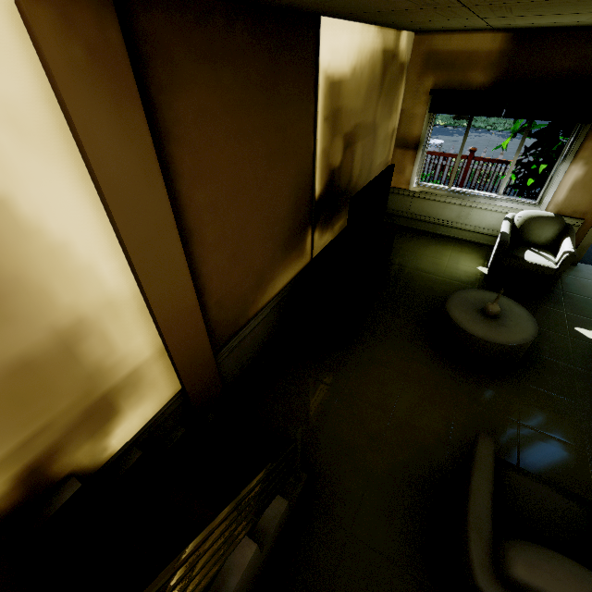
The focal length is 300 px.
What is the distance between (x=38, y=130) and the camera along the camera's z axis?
104 centimetres

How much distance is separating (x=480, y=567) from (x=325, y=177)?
10.2ft

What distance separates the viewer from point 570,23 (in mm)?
2988

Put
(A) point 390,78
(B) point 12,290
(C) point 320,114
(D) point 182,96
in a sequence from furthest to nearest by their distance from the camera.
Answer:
1. (A) point 390,78
2. (C) point 320,114
3. (D) point 182,96
4. (B) point 12,290

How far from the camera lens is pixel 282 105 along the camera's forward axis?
2.14 meters

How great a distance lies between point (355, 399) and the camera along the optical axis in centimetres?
286

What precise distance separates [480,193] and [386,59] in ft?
8.40

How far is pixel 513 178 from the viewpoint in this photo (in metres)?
5.26

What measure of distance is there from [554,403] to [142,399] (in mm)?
3566

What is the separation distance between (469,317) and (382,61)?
122 inches

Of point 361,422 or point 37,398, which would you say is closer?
point 37,398

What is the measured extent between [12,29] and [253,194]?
4.56 ft

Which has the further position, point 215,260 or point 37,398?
point 215,260

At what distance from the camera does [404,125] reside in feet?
15.6

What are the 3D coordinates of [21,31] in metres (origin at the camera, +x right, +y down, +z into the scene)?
(-0.86, -0.83, 0.93)

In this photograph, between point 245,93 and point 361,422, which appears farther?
point 361,422

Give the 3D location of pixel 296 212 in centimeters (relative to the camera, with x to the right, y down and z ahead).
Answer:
(0, -80, 282)

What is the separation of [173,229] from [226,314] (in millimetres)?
920

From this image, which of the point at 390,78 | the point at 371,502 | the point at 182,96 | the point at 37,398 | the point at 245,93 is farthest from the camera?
the point at 390,78

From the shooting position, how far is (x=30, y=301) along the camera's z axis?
118 centimetres

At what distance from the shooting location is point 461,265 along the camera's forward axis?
465 centimetres

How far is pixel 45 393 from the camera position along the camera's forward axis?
1.34 meters

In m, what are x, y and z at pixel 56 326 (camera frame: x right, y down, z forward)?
(-1.04, 0.13, 1.29)
